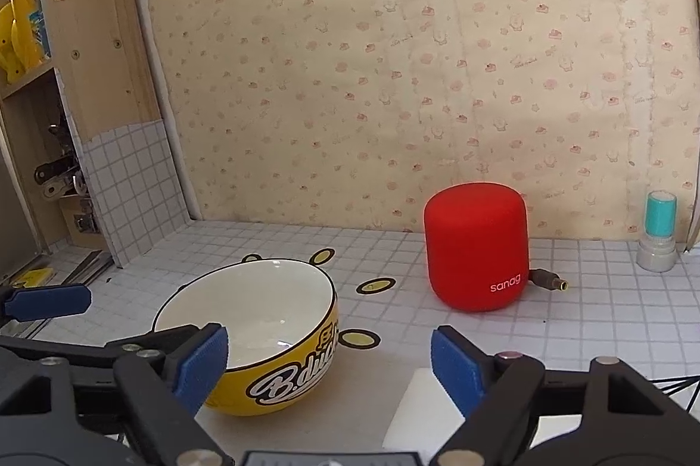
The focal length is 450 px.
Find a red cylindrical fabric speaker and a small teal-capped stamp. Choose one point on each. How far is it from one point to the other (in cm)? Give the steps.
Red cylindrical fabric speaker: at (477, 246), depth: about 29.1 cm
Small teal-capped stamp: at (659, 231), depth: about 29.3 cm
Difference in the image plane: about 17.0 cm
Depth difference = 29.3 - 29.1 = 0.2 cm
Distance = sqrt(difference in the image plane^2 + depth difference^2) = sqrt(17.0^2 + 0.2^2) = 17.0 cm
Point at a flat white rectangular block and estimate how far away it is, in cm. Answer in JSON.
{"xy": [421, 409], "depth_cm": 22.2}
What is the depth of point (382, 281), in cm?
38.5
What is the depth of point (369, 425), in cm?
24.1
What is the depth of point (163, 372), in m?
0.093
